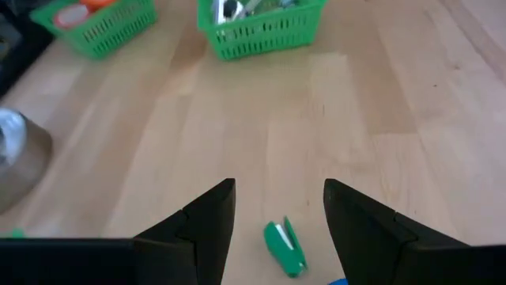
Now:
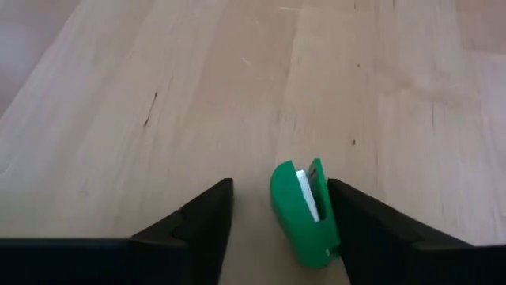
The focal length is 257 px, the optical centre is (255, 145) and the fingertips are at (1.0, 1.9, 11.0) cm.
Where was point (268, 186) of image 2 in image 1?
[262, 238]
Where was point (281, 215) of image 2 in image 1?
[272, 251]
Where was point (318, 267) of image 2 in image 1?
[295, 272]
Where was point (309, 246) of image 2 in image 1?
[289, 262]
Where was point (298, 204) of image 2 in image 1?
[280, 242]
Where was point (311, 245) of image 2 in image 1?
[290, 261]
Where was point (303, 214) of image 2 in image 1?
[283, 247]
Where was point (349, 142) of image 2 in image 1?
[304, 203]
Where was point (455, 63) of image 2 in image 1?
[362, 142]
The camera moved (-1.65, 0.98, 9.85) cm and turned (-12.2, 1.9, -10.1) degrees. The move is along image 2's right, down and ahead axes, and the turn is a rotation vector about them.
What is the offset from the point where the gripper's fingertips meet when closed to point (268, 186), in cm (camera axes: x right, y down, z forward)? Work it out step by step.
In image 1: (262, 238)
Lens distortion: small
Without the rotation = (262, 238) rotated by (12.2, -1.9, 10.1) degrees = (242, 179)
Shift in x = 242 - 268 = -26 px
Pixels from centre = 242 - 255 = -13 px
Depth = (focal length * move right - pixels from centre * move ahead) / shift = (257 * (-1.65) - (-13) * 9.85) / (-26) = (-424.05 - (-128.05)) / (-26) = -296 / (-26) = 11.4 cm
Right of the camera = (x - centre x) * depth / focal length = (268 - 255) * 11.4 / 257 = 0.6 cm
Down from the camera = (y - centre y) * depth / focal length = (186 - 145) * 11.4 / 257 = 1.8 cm
From the fingertips = (right, down, depth) - fingertips = (0.6, 1.8, 11.4) - (1.0, 1.9, 11.0) = (-0.4, -0.1, 0.4) cm
Would closing now pinch that exact spot? yes
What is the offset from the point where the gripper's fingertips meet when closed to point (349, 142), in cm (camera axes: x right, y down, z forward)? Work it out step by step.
In image 1: (304, 203)
Lens distortion: small
Without the rotation = (304, 203) rotated by (12.2, -1.9, 10.1) degrees = (288, 154)
Shift in x = 288 - 349 = -61 px
Pixels from centre = 288 - 255 = 33 px
Depth = (focal length * move right - pixels from centre * move ahead) / shift = (257 * (-1.65) - 33 * 9.85) / (-61) = (-424.05 - 325.05) / (-61) = -749.1 / (-61) = 12.3 cm
Right of the camera = (x - centre x) * depth / focal length = (349 - 255) * 12.3 / 257 = 4.5 cm
Down from the camera = (y - centre y) * depth / focal length = (142 - 145) * 12.3 / 257 = -0.1 cm
From the fingertips = (right, down, depth) - fingertips = (4.5, -0.1, 12.3) - (1.0, 1.9, 11.0) = (3.5, -2.0, 1.3) cm
Would closing now pinch that exact spot? no
